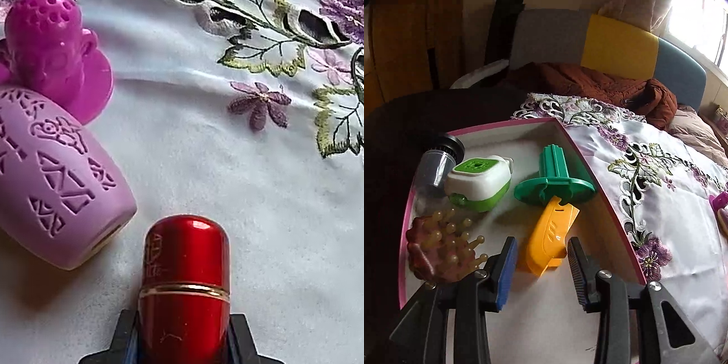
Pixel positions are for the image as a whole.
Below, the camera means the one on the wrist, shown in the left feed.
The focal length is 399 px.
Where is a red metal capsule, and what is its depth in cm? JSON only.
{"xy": [184, 338], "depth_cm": 10.0}
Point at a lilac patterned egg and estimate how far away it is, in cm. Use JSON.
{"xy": [41, 183], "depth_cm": 10.9}
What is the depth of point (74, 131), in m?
0.122
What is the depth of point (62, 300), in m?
0.119
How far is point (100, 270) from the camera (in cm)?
12.6
